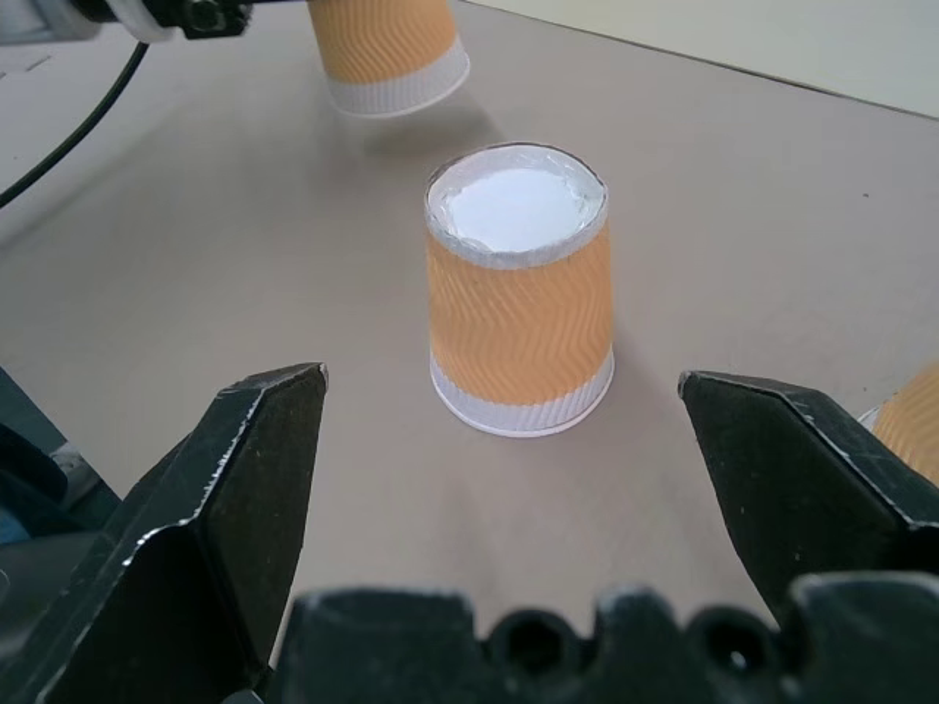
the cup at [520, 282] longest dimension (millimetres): 105
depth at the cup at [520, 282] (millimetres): 174
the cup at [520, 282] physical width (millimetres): 60
